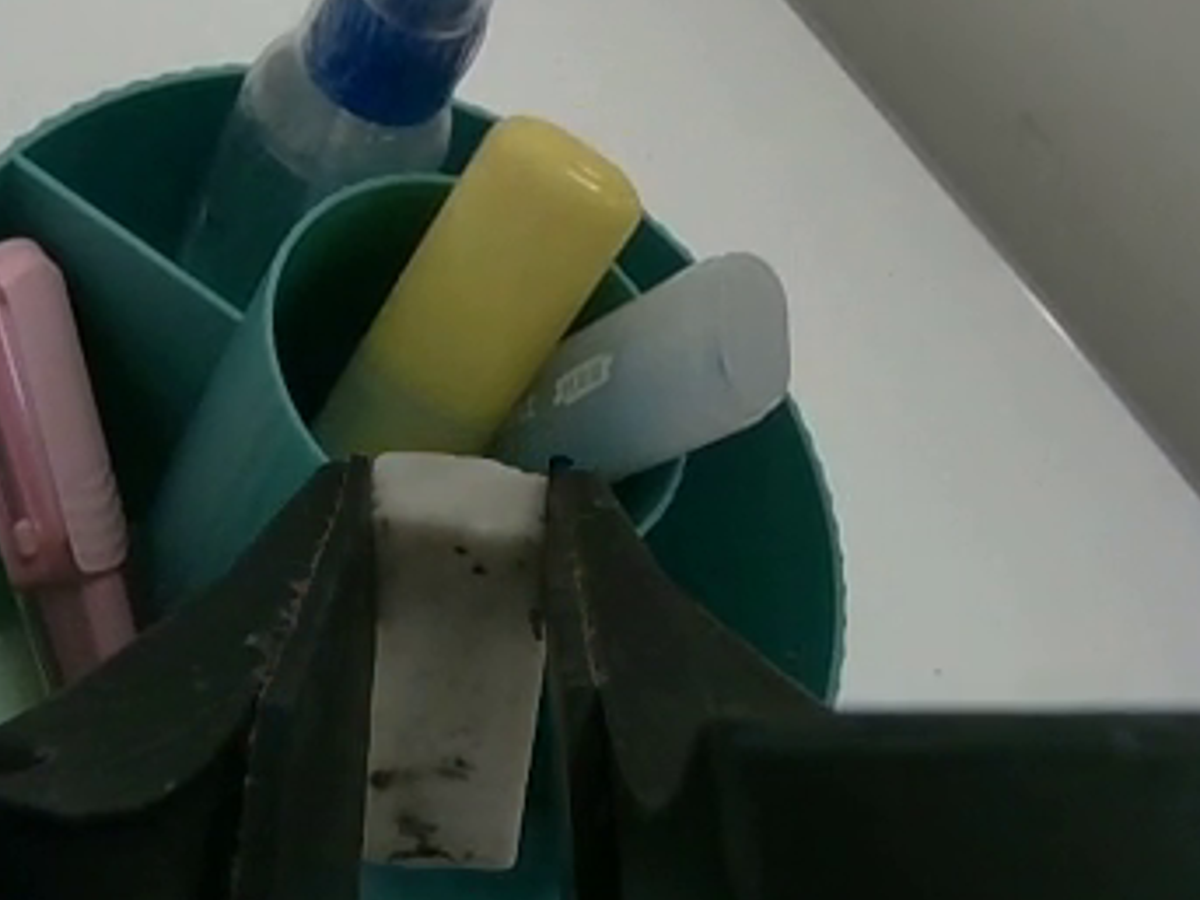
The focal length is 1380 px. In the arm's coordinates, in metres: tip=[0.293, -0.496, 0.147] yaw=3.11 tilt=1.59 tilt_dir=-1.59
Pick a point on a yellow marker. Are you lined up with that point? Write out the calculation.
Yellow marker: pixel (537, 211)
Spot straight below the gripper: (461, 506)
Offset right in the image ≈ 0.009 m
Offset up in the image ≈ 0.048 m
Image right, in the arm's axes = (cos(yaw), sin(yaw)) = (cos(3.11), sin(3.11)) = (-1.000, 0.032)
Image up, in the arm's axes = (-sin(yaw), cos(yaw)) = (-0.032, -1.000)
Move = offset right · image right + offset up · image up = 0.009 · (-1.000, 0.032) + 0.048 · (-0.032, -1.000) = (-0.011, -0.048) m
Goal = tip + move = (0.293, -0.496) + (-0.011, -0.048) = (0.282, -0.544) m
Distance to move = √((-0.011)² + (-0.048)²) = 0.049 m
Lined up (within 0.02 m)? 0.049 ≥ 0.02, so no
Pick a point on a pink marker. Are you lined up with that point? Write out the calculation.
Pink marker: pixel (1, 323)
Spot straight below the gripper: (461, 506)
Offset right in the image ≈ -0.050 m
Offset up in the image ≈ 0.039 m
Image right, in the arm's axes = (cos(yaw), sin(yaw)) = (cos(3.11), sin(3.11)) = (-1.000, 0.032)
Image up, in the arm's axes = (-sin(yaw), cos(yaw)) = (-0.032, -1.000)
Move = offset right · image right + offset up · image up = -0.050 · (-1.000, 0.032) + 0.039 · (-0.032, -1.000) = (0.049, -0.041) m
Goal = tip + move = (0.293, -0.496) + (0.049, -0.041) = (0.342, -0.537) m
Distance to move = √(0.049² + (-0.041)²) = 0.064 m
Lined up (within 0.02 m)? 0.064 ≥ 0.02, so no
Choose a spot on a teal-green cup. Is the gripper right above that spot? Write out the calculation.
Teal-green cup: pixel (103, 183)
Spot straight below the gripper: (461, 506)
Offset right in the image ≈ -0.042 m
Offset up in the image ≈ 0.078 m
Image right, in the arm's axes = (cos(yaw), sin(yaw)) = (cos(3.11), sin(3.11)) = (-1.000, 0.032)
Image up, in the arm's axes = (-sin(yaw), cos(yaw)) = (-0.032, -1.000)
Move = offset right · image right + offset up · image up = -0.042 · (-1.000, 0.032) + 0.078 · (-0.032, -1.000) = (0.040, -0.079) m
Goal = tip + move = (0.293, -0.496) + (0.040, -0.079) = (0.333, -0.575) m
Distance to move = √(0.040² + (-0.079)²) = 0.089 m
Lined up (within 0.02 m)? 0.089 ≥ 0.02, so no
